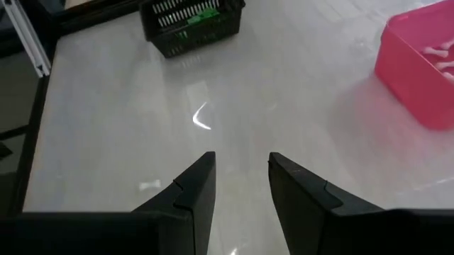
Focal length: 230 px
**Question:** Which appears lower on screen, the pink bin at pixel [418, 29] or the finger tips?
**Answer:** The finger tips are lower in the picture.

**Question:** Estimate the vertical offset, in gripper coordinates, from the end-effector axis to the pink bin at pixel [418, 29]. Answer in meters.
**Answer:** Go 0.068 meters up.

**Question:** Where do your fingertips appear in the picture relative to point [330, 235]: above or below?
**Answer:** The fingertips appear above point [330, 235] in the picture.

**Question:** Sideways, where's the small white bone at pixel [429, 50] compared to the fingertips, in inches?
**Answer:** 9.9 inches to the right, roughly.

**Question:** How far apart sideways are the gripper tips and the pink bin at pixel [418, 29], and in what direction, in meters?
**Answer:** Looks like 0.219 meters to the right.

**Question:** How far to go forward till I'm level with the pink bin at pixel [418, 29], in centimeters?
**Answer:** The pink bin at pixel [418, 29]: 20.2 centimeters.

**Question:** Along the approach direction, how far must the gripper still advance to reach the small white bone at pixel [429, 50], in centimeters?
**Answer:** Roughly 21.6 centimeters.

